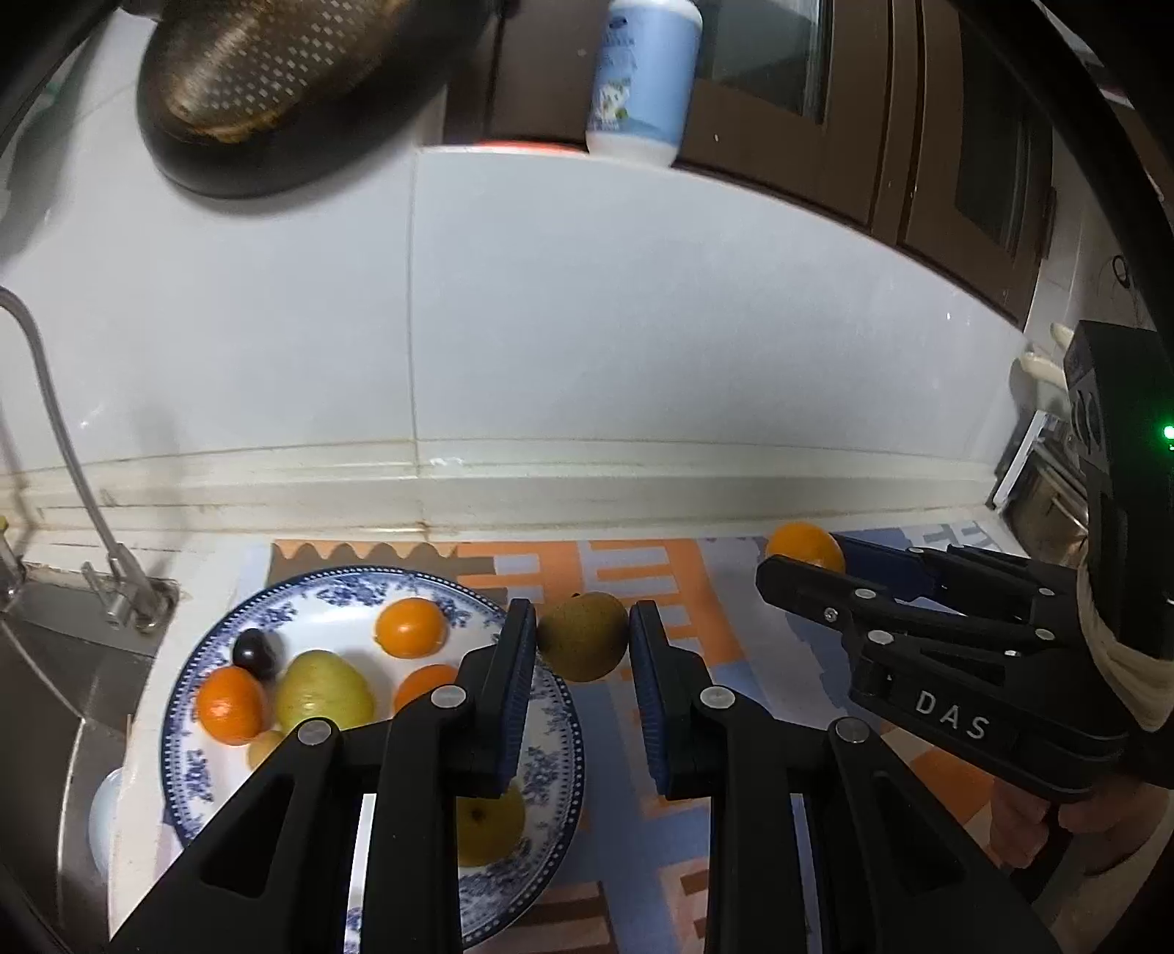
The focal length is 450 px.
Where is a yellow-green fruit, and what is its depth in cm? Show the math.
Position in the image: (585, 630)
Edges: (582, 594), (582, 682)
Apparent size = 682 - 594 = 88 px
True size ≈ 2.4 cm
Depth = focal length * true size / apparent size = 450 * 2.4 / 88 = 12.3 cm
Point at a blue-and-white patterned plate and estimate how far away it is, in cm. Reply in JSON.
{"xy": [328, 607], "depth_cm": 22.5}
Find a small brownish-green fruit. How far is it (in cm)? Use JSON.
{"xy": [491, 826], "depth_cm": 12.4}
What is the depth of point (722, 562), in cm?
30.4
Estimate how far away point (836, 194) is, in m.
0.274
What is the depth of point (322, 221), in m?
0.182
